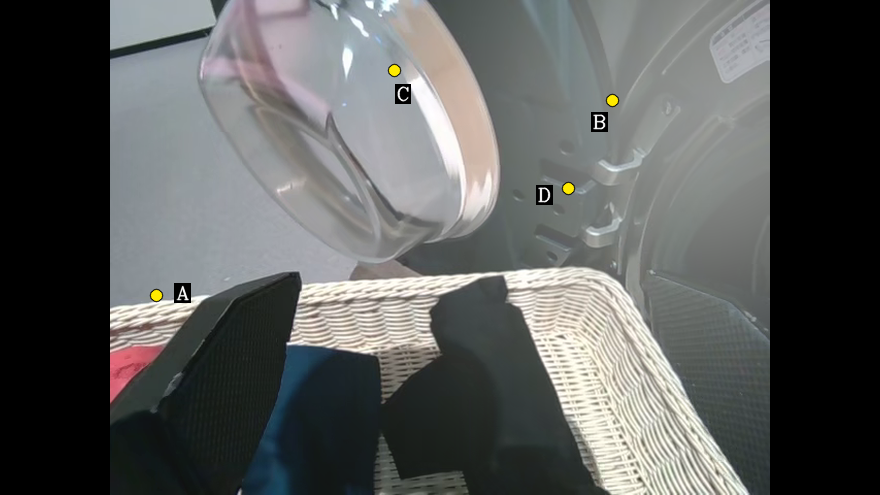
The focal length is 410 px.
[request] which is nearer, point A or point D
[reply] point D
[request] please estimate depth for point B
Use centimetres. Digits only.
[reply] 24.2
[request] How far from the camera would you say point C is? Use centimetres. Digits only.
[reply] 26.0
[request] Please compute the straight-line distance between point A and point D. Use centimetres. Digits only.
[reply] 90.8
